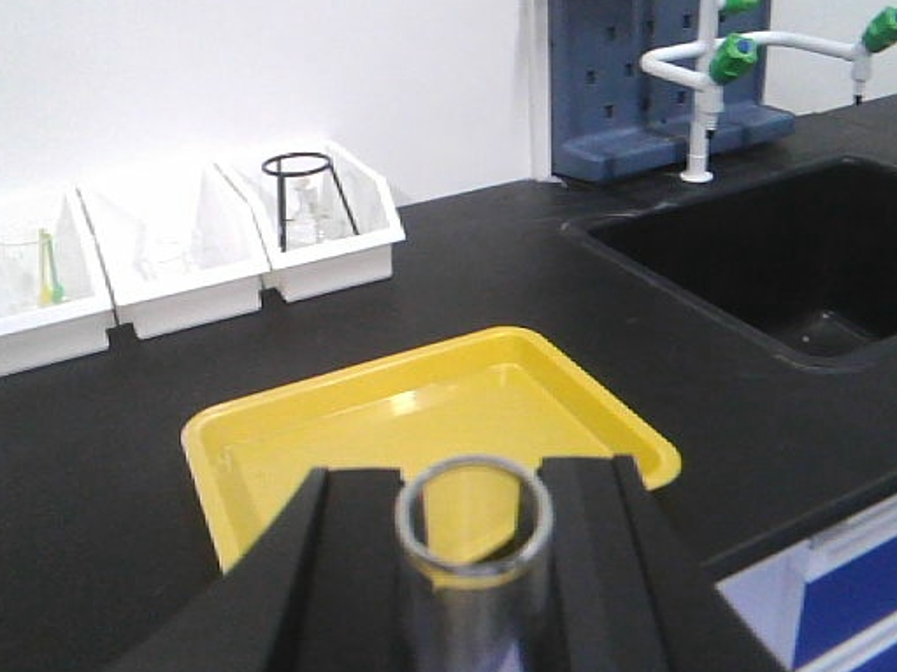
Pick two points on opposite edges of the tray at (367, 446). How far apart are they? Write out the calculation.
Real size ≈ 33.6 cm
Endpoints: (195, 480), (617, 399)
Size in the image = √((617 − 195)² + (480 − 399)²) = 430 px
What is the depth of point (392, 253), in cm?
107.3
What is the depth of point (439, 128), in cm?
120.1
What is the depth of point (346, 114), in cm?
113.1
